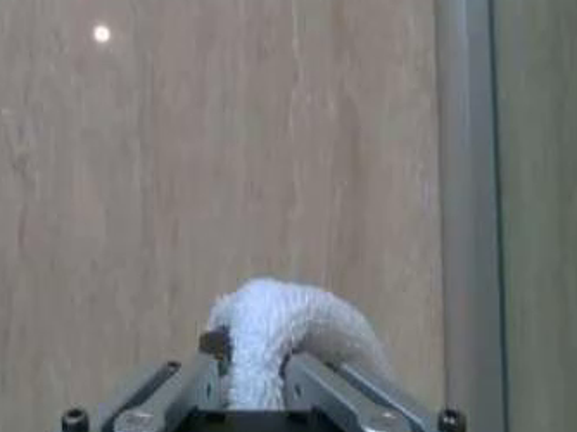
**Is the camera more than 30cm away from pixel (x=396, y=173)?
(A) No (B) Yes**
B

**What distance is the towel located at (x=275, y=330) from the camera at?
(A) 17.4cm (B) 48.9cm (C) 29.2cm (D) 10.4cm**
A

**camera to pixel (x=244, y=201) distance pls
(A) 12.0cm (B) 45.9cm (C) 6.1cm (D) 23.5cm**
B

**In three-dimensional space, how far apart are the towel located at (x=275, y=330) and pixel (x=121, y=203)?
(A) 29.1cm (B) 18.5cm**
A

